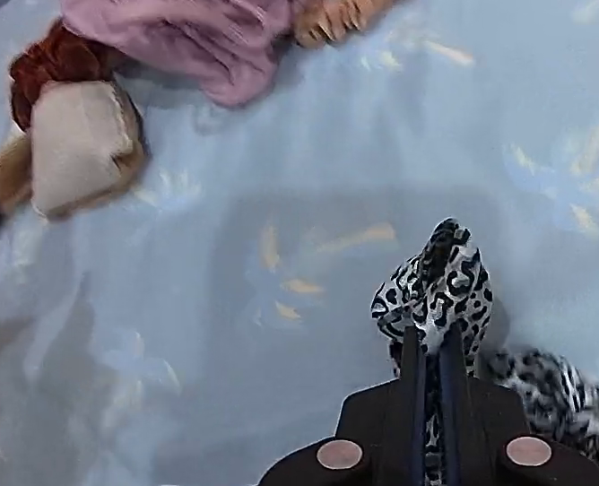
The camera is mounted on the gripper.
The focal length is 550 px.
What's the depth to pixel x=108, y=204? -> 24.0 cm
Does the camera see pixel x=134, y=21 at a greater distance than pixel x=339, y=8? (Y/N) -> N
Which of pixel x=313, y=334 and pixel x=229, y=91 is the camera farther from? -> Pixel x=229, y=91
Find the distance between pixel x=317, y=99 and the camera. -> 21.2 cm
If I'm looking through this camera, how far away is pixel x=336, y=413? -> 15.1 cm
